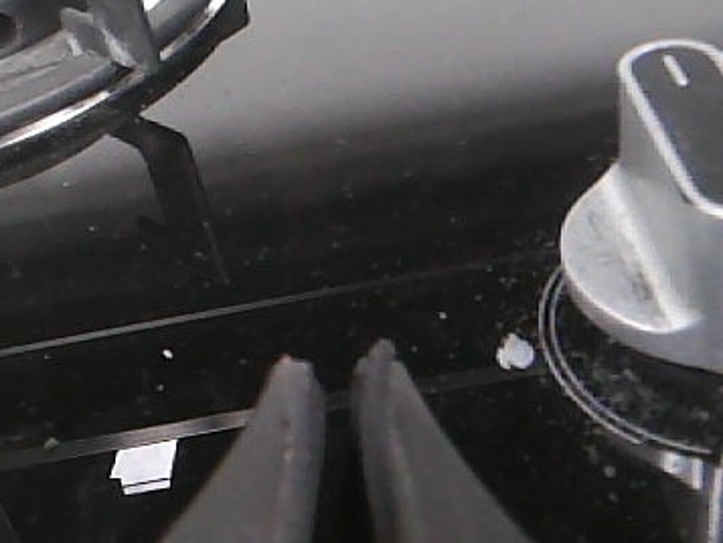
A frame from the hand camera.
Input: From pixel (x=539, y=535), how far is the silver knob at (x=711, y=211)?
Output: 5.1 cm
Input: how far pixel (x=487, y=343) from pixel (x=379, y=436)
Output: 8.4 cm
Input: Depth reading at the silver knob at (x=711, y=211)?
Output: 13.5 cm
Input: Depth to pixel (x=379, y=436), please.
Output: 9.6 cm
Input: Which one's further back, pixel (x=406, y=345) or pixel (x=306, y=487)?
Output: pixel (x=406, y=345)
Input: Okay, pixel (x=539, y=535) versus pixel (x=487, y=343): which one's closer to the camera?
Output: pixel (x=539, y=535)
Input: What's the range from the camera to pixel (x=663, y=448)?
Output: 15.3 cm
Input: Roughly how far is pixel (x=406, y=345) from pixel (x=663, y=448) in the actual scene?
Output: 4.8 cm
